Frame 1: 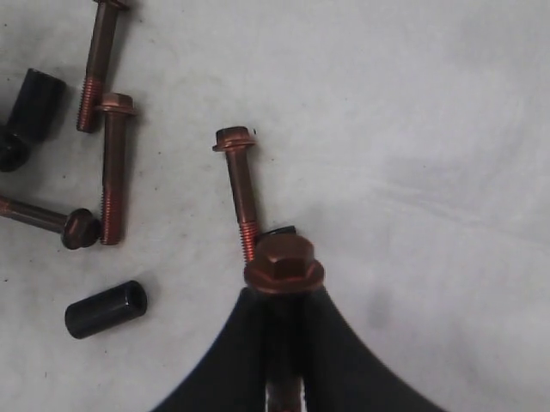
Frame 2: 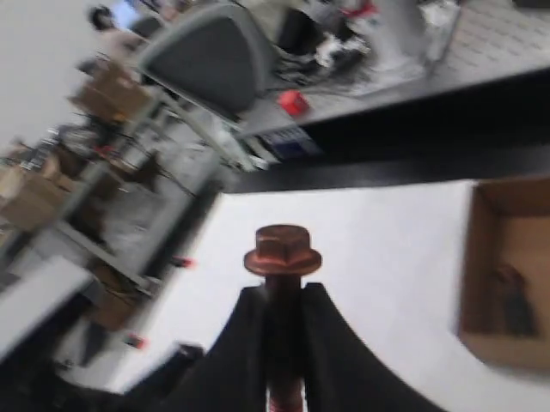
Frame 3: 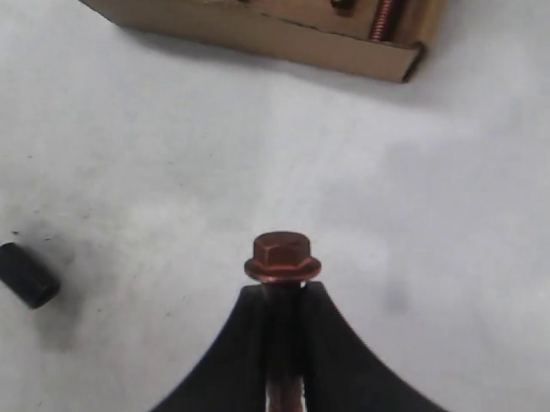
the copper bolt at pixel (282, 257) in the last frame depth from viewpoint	3.9 inches.
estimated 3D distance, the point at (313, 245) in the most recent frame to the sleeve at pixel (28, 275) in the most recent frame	6.2 inches.
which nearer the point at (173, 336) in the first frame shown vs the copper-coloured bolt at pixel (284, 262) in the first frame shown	The copper-coloured bolt at pixel (284, 262) in the first frame shown.
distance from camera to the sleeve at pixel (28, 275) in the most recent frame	9.3 inches.
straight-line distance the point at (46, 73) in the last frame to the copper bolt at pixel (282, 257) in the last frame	8.4 inches.
